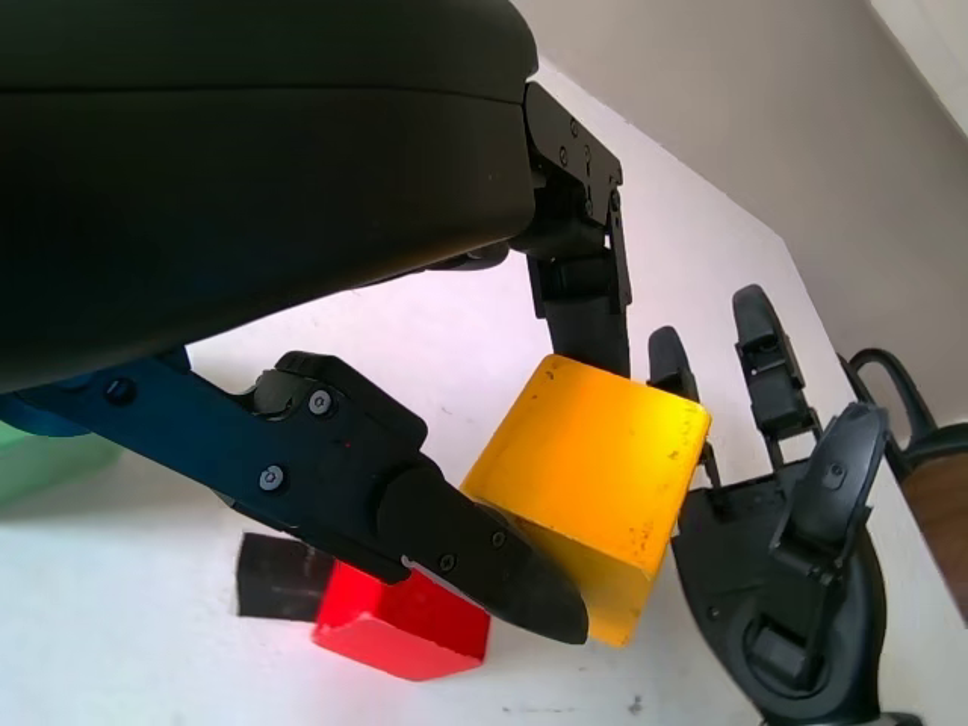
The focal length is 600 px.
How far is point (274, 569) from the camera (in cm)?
21.5
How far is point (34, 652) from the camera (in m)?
0.17
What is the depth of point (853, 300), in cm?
79.7
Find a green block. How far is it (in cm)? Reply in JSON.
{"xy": [32, 468], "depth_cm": 17.6}
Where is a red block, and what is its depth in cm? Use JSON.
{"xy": [412, 628], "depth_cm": 19.2}
